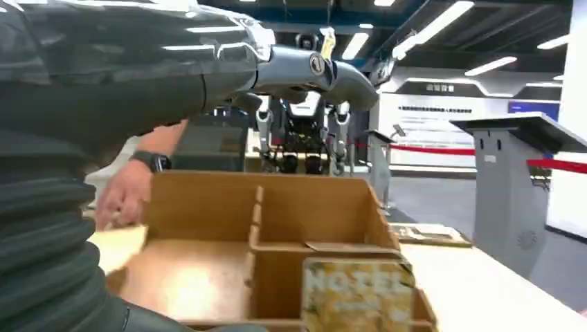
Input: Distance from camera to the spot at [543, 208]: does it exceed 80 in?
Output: no
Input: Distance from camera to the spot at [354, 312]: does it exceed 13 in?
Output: no
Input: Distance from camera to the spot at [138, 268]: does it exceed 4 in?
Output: yes
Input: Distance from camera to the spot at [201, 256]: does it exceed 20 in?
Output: no
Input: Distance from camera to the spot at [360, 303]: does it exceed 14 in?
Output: no
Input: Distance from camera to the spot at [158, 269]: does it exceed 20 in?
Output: no
